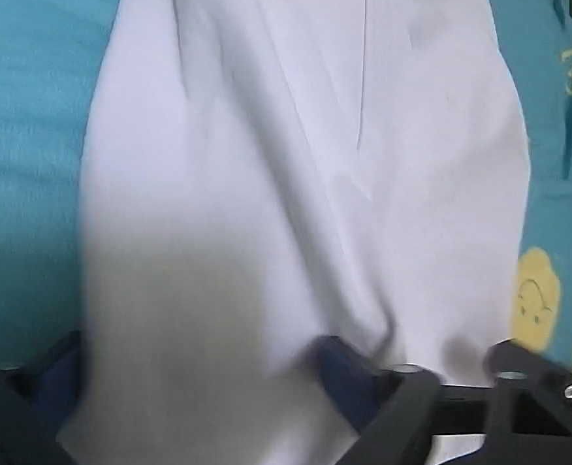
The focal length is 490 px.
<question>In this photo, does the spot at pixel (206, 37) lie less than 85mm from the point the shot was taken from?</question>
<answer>nope</answer>
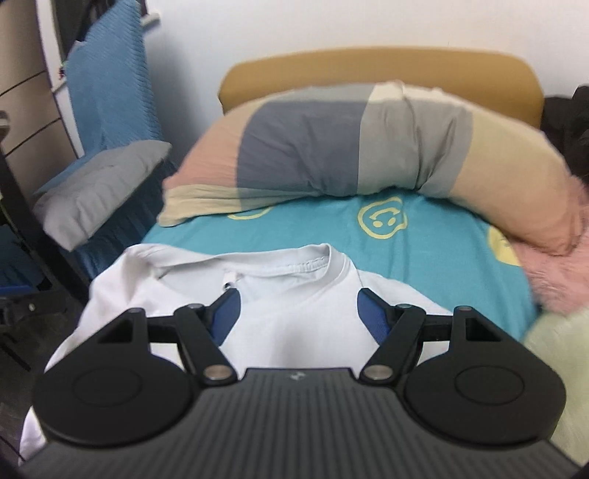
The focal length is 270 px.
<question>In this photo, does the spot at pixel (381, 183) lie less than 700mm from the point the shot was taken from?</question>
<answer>yep</answer>
